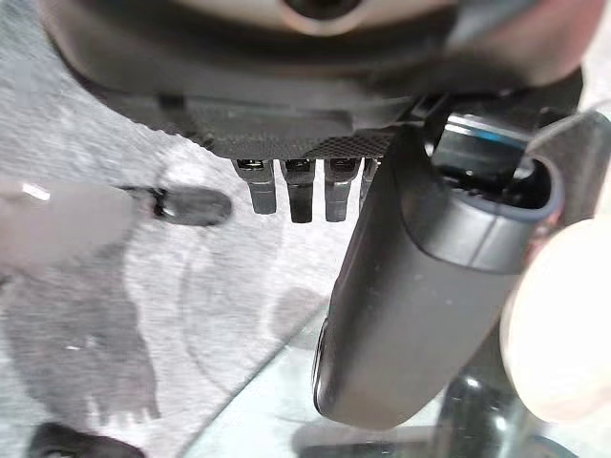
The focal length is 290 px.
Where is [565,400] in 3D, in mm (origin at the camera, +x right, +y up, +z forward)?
(256, -164, 293)

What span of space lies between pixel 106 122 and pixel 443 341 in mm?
598

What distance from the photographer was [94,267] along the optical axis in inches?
19.41

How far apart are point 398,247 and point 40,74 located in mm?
655

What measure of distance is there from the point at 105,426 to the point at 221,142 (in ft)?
2.198

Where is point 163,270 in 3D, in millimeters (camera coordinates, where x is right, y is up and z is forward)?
(-278, -51, 517)

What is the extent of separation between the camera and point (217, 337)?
547 mm

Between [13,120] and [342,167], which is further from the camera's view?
[13,120]

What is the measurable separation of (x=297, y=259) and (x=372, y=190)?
51.0cm

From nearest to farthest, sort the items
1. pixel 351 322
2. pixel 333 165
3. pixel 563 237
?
pixel 351 322
pixel 333 165
pixel 563 237

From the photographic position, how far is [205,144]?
84 millimetres

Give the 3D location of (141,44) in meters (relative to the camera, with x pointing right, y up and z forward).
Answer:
(-0.027, 0.030, 0.043)

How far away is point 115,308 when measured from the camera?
1.661 feet

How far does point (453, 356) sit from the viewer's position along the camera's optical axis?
0.064 metres

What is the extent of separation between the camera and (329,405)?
0.087 m

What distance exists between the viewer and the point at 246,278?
549 mm

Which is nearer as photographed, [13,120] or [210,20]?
[210,20]

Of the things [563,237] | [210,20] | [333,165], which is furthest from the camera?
[563,237]

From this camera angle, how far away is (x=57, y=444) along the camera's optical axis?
1.531 feet

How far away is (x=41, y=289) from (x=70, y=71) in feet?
1.999

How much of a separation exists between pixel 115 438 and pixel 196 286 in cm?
31.4

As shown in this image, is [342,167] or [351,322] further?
[342,167]

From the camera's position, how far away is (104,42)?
0.043 m
